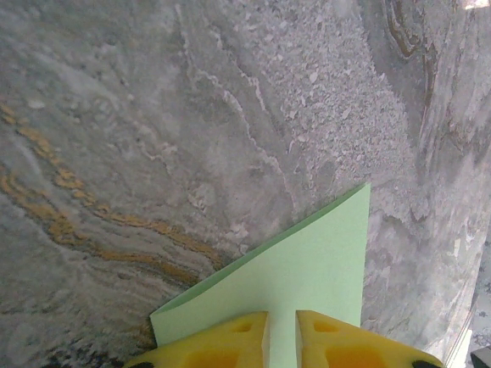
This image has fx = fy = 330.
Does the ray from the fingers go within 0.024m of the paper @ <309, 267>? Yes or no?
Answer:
Yes
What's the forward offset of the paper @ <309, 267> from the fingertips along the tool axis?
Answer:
About 1in
